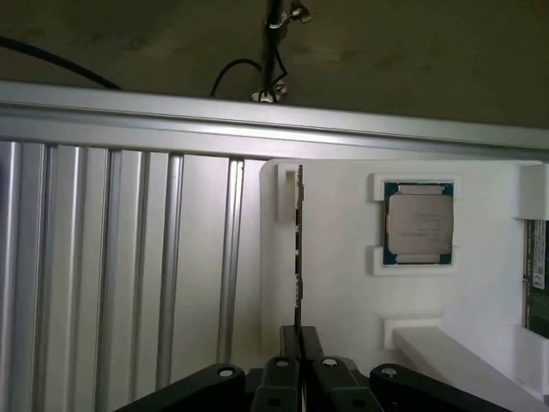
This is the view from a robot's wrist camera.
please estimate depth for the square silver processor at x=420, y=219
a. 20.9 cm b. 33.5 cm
a.
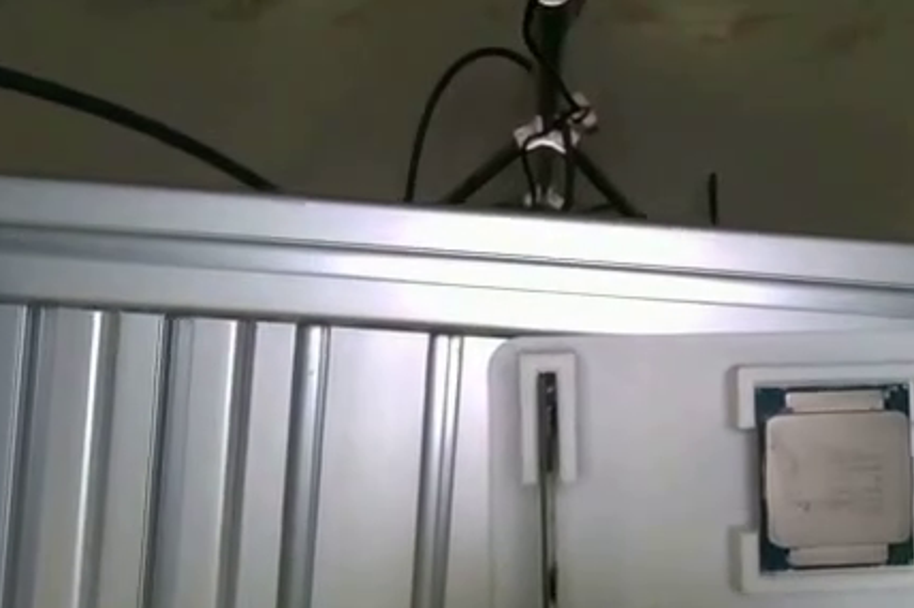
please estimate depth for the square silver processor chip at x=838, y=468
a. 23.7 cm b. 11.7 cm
a.
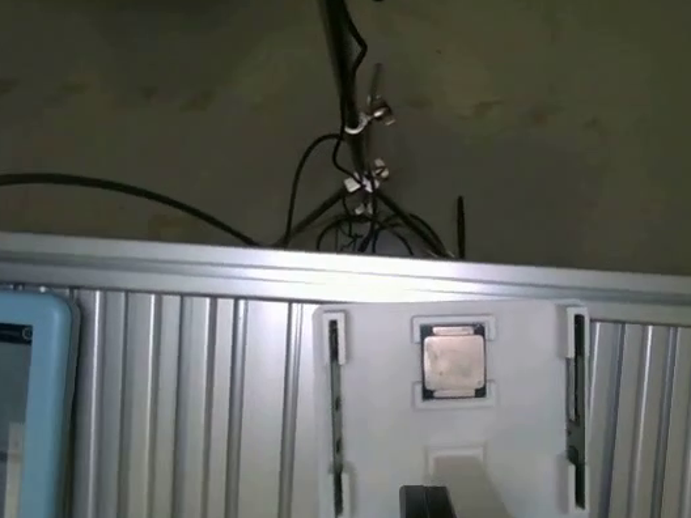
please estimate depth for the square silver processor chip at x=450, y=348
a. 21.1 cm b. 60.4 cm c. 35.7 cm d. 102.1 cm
c.
